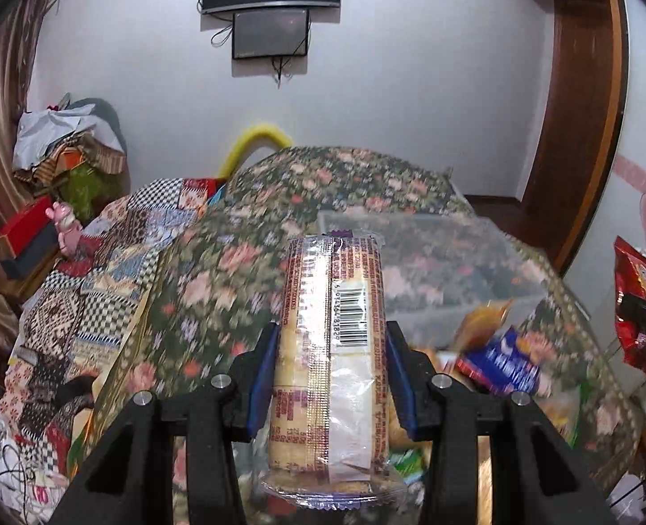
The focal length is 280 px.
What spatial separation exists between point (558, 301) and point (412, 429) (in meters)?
0.43

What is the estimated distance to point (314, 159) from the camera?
0.71 metres

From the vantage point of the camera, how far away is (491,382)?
0.662 feet

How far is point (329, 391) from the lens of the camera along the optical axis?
8.6 cm

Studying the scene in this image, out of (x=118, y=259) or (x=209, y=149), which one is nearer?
(x=118, y=259)

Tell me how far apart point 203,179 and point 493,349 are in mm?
1018

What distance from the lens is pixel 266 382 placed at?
8.4 cm

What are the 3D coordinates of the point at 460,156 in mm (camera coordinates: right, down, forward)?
(975, -757, 1672)

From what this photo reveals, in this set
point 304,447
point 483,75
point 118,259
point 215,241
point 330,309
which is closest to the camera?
point 304,447

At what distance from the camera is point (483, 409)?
0.201ft

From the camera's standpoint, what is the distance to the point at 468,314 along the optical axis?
0.22 m

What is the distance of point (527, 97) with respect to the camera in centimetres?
137.0

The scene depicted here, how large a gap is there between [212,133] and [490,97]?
1.84 m

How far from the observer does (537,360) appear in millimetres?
245

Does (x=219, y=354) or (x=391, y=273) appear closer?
(x=219, y=354)

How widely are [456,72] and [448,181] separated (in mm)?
1157

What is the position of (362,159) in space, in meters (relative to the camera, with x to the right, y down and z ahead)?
(0.117, -0.306, 0.772)
